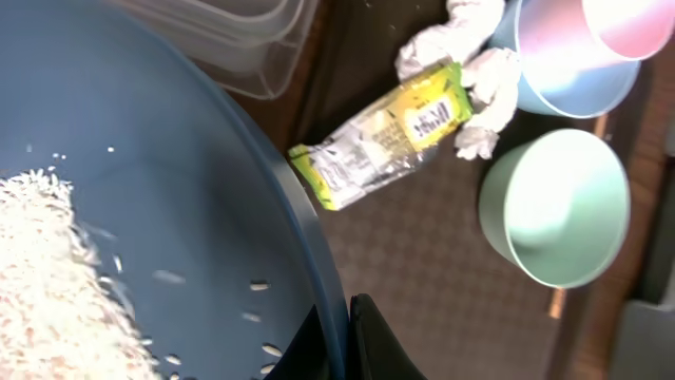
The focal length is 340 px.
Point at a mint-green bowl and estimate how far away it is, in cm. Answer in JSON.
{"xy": [554, 205], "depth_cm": 30.2}
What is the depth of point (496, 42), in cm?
24.8
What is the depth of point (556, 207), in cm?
30.2
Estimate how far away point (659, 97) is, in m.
0.34
